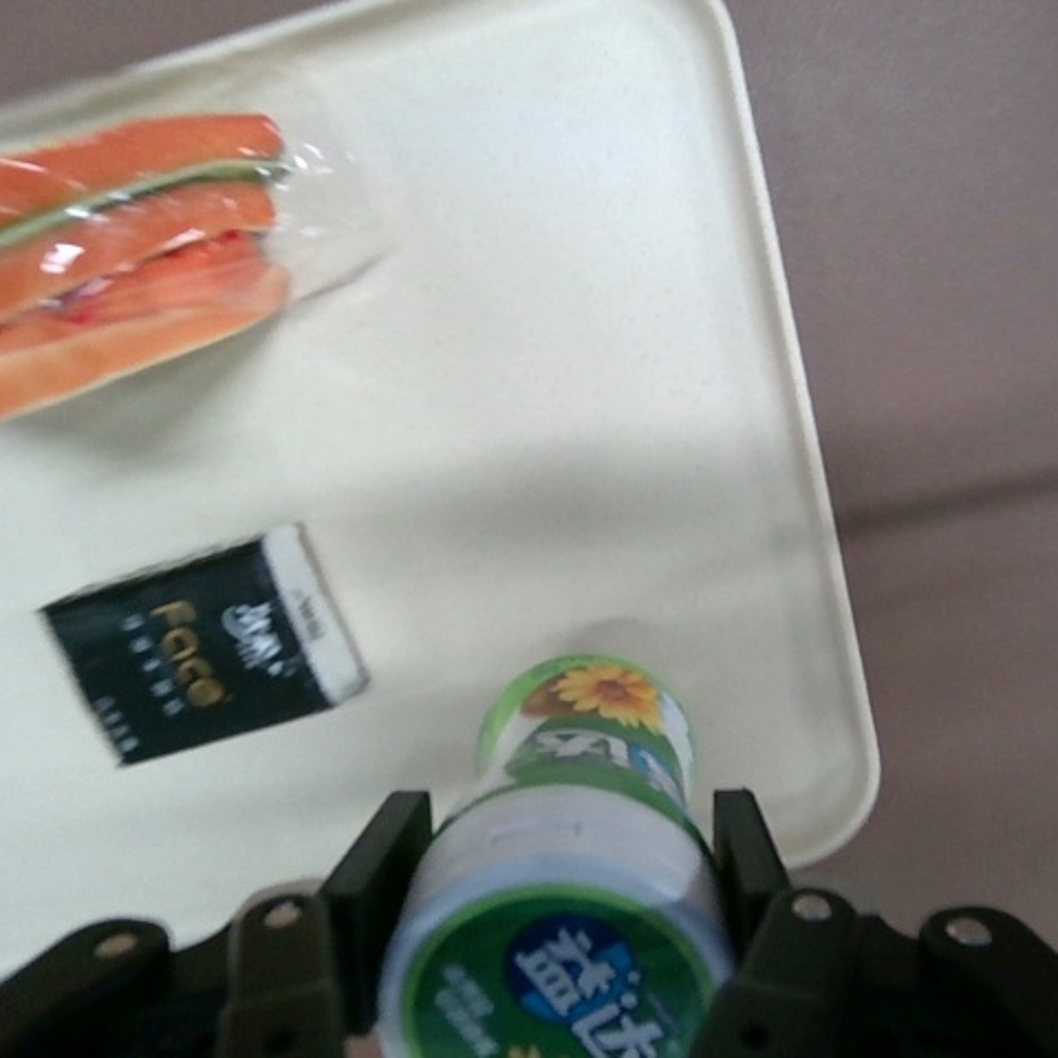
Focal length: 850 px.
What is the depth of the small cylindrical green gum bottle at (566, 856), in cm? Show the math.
Actual span ≈ 4.3 cm
Opposite edges: (424, 856), (710, 856)
Span in the image = 710 - 424 = 286 px
Depth = focal length × actual span / span in the image = 850 × 4.3 / 286 = 12.8 cm
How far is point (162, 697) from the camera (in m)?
0.244
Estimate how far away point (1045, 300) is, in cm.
23.2
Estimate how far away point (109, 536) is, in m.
0.263
